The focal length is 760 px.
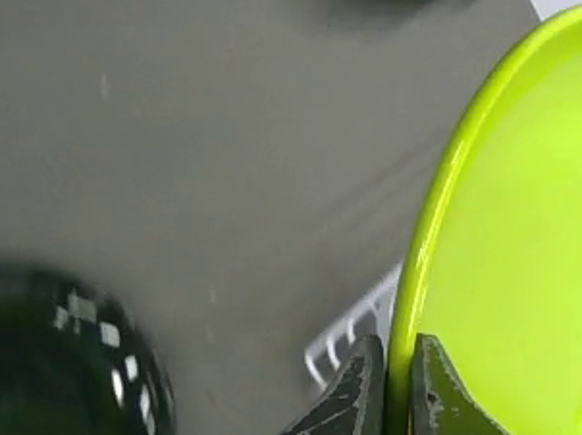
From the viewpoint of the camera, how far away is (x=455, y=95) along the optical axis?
0.615 metres

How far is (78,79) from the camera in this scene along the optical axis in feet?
1.441

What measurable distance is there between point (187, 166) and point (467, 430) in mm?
377

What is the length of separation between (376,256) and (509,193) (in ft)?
1.096

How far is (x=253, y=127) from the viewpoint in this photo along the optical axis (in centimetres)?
49.1

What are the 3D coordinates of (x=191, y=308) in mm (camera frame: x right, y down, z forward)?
(-53, 50, 425)

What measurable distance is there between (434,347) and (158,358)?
0.287 m

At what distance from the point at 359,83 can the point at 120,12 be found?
17.4cm

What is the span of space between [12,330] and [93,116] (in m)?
0.130

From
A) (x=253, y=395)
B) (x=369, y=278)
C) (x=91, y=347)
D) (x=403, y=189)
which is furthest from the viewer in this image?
(x=403, y=189)

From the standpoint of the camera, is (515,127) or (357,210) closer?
(515,127)

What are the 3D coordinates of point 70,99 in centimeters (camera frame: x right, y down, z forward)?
(-11.6, -6.3, 43.3)

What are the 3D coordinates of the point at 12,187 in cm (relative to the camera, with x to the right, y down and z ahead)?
(-13.5, -1.4, 39.9)

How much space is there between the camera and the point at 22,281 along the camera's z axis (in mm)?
370

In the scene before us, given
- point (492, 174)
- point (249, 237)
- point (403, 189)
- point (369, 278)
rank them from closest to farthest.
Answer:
point (492, 174), point (249, 237), point (369, 278), point (403, 189)

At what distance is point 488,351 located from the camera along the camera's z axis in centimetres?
17.6

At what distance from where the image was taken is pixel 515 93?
0.162m

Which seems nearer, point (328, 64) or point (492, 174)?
point (492, 174)

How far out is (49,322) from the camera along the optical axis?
0.371 meters

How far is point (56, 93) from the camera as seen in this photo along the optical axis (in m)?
0.430

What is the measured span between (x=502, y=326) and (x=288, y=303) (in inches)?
11.24

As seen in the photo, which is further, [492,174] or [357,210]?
[357,210]

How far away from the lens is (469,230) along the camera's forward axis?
0.167 meters
